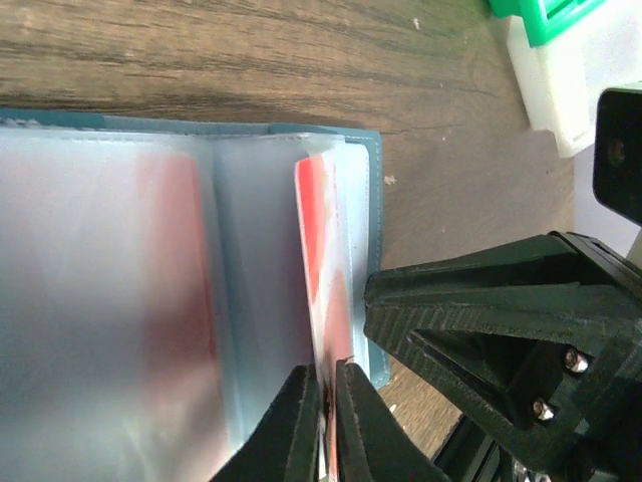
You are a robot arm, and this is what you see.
From where this photo was taken, how far away is pixel column 448, row 50? Tell me briefly.
Answer:
Maybe 21.2 centimeters.
For this image, determine the depth of pixel column 406, row 316. Tell me briefly.
Answer:
About 13.0 centimeters from the camera.
Determine whether pixel column 445, row 364 is located at a distance greater than 30 centimeters from the camera.
Answer:
No
Tell me how far into the scene pixel column 86, row 322 sits, measured from the camera. Tell me briefly.
Answer:
Roughly 8.2 centimeters from the viewpoint.
what's the gap in depth from pixel column 232, row 390 to pixel column 412, row 56
Answer in a sentence.
Answer:
It's 6.8 centimeters farther away.
